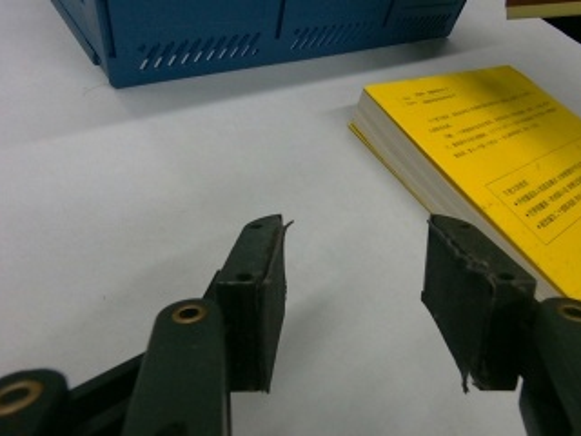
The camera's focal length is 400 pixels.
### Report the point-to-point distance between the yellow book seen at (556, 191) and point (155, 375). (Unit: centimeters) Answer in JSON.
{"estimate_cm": 18.5}

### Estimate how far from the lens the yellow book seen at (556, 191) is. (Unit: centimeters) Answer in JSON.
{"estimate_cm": 17.0}

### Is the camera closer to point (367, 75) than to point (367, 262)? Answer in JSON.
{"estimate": false}

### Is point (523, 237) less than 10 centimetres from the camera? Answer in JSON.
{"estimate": false}

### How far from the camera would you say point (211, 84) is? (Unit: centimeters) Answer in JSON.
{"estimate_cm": 20.1}

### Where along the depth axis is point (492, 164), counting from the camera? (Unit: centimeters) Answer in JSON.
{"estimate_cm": 17.2}

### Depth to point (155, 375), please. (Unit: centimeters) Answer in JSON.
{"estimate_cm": 5.6}

